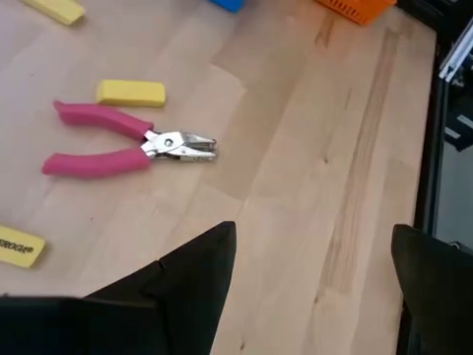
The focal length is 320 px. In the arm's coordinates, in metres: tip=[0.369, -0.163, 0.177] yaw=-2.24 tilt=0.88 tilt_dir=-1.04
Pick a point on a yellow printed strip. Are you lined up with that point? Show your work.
Yellow printed strip: at (2, 242)
Where the gripper would land, going straight down: (207, 295)
Error right in the image: about -0.146 m
Error up in the image: about 0.028 m
Image right, in the arm's axes = (cos(yaw), sin(yaw)) = (cos(-2.24), sin(-2.24)) = (-0.620, -0.784)
Image up, in the arm's axes = (-sin(yaw), cos(yaw)) = (0.784, -0.620)
Move = error right * image right + error up * image up = -0.146 * (-0.620, -0.784) + 0.028 * (0.784, -0.620) = (0.112, 0.097) m
Target = tip + move = (0.369, -0.163) + (0.112, 0.097) = (0.481, -0.066) m
Length of the move = sqrt(0.112^2 + 0.097^2) = 0.148 m
Lined up (within 0.02 m)? 0.148 >= 0.02, so no
